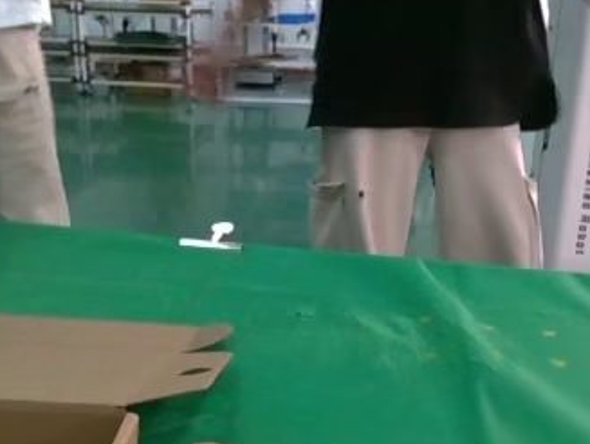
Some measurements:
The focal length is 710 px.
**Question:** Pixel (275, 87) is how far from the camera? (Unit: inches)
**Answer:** It's about 238.2 in away.

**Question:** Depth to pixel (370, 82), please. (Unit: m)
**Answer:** It's about 1.083 m away.

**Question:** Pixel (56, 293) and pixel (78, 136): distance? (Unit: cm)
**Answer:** About 406.5 cm, straight-line.

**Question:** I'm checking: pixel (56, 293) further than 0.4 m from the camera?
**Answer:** Yes

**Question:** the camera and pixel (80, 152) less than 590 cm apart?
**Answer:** Yes

